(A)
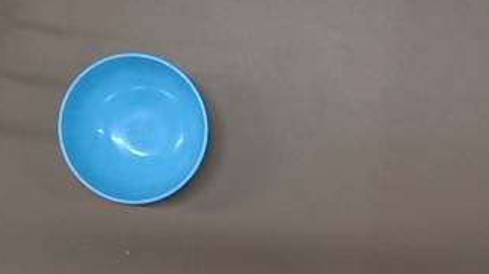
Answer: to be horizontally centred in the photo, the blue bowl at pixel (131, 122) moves right.
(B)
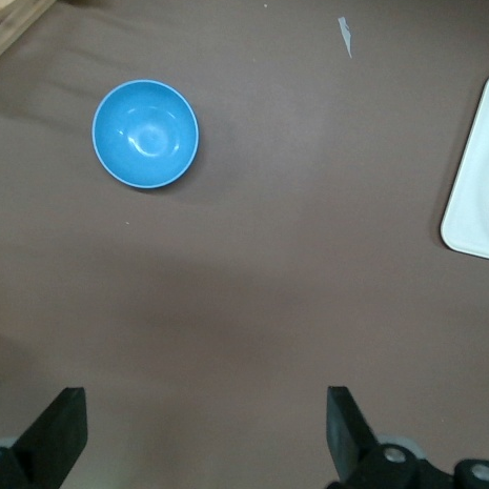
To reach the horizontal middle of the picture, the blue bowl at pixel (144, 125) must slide right.
